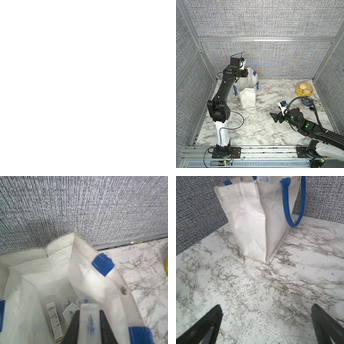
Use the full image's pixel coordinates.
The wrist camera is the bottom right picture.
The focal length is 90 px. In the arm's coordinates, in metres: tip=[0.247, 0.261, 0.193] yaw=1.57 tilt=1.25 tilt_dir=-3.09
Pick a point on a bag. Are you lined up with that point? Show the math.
Bag: at (251, 219)
Spot straight below the gripper: (279, 337)
Error right in the picture ≈ -0.052 m
Error up in the picture ≈ 0.251 m
Picture right, in the arm's axes = (cos(yaw), sin(yaw)) = (cos(1.57), sin(1.57)) = (0.001, 1.000)
Picture up, in the arm's axes = (-sin(yaw), cos(yaw)) = (-1.000, 0.001)
Move = error right × picture right + error up × picture up = -0.052 × (0.001, 1.000) + 0.251 × (-1.000, 0.001) = (-0.251, -0.052) m
Goal = tip + move = (0.247, 0.261) + (-0.251, -0.052) = (-0.004, 0.209) m
Length of the move = √((-0.251)² + (-0.052)²) = 0.256 m
Lined up (within 0.02 m)? 0.256 ≥ 0.02, so no
